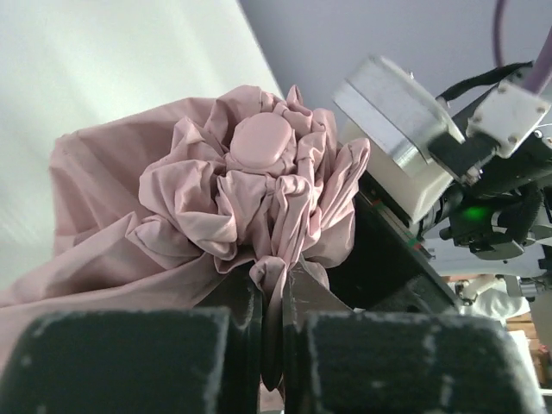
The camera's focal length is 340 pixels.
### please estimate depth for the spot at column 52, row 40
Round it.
roughly 0.31 m

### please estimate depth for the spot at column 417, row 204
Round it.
roughly 0.16 m

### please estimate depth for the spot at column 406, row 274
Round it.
roughly 0.16 m

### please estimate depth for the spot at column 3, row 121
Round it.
roughly 0.27 m

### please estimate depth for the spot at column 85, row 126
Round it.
roughly 0.32 m

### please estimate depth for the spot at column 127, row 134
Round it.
roughly 0.12 m

